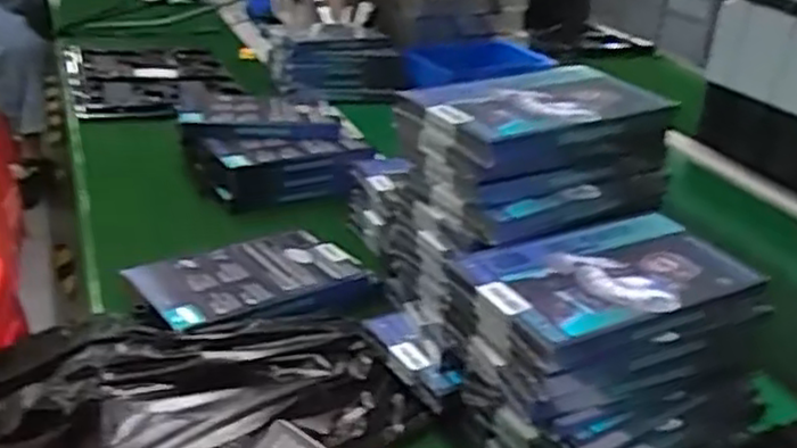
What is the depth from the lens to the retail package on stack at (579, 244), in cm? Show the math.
Opposite edges: (450, 323), (673, 220)
Physical span across the view ≈ 14.2 cm
Apparent span = √((673 − 450)² + (323 − 220)²) = 246 px
Focal length ≈ 820 px
Distance = focal length × physical span ÷ apparent span = 820 × 14.2 ÷ 246 = 47.3 cm
